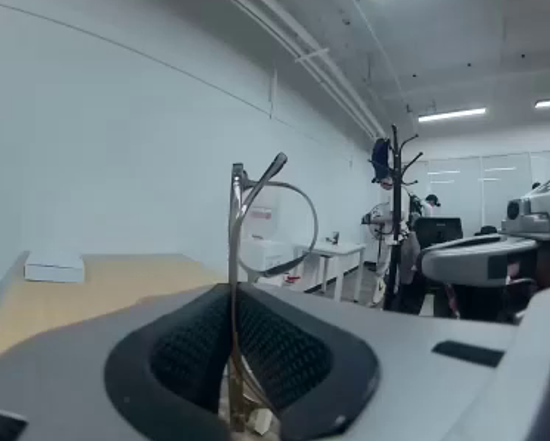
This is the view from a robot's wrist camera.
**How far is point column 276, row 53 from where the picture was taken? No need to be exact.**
around 2.2 m

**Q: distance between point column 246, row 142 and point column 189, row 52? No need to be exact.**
around 1.0 m

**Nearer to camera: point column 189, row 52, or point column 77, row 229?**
point column 77, row 229

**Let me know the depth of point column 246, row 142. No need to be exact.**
around 2.0 m

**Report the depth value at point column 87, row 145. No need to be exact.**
around 0.9 m

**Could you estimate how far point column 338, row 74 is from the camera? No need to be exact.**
around 2.2 m

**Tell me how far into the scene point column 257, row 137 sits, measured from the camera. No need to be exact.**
around 2.1 m

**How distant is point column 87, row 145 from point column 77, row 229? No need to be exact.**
around 0.5 m

